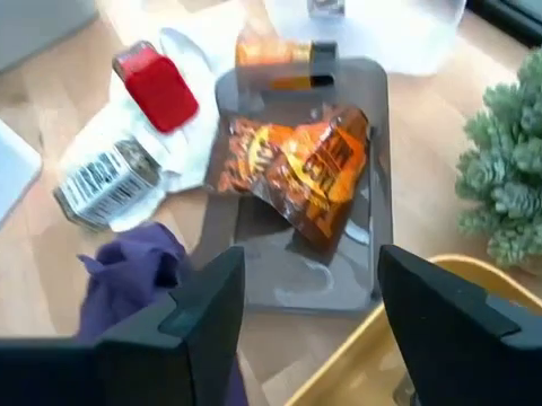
Input: At what distance from the camera does the jar located at (106, 185) appear? I need it in m.
Output: 0.334 m
Input: Say how far the tool tip is from the white cloth located at (190, 134). I need it in m.
Output: 0.276 m
Input: What direction, left or right, puts the gripper in line with the jar located at (106, 185)?
Output: left
